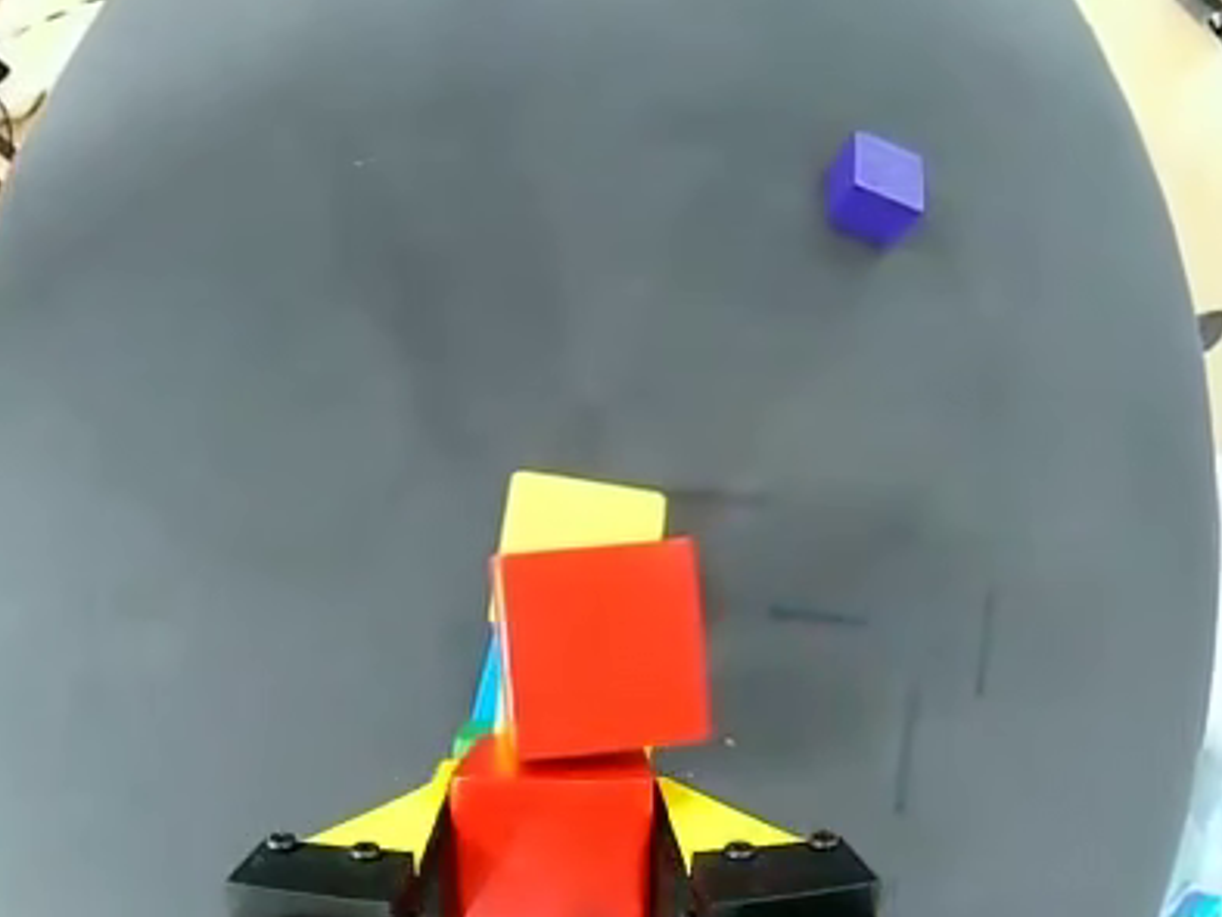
A rangefinder aimed at the purple cube seen at 878,175 accidentally measured the top red cube seen at 601,620 instead. Is the resulting reading for the purple cube seen at 878,175 too low or too high?
=> too low
Of the purple cube seen at 878,175 or the top red cube seen at 601,620, which would a right-moving sweep hit last?
=> the purple cube
Is it true or false that the top red cube seen at 601,620 lies on the side of the purple cube seen at 878,175 opposite the right?
=> true
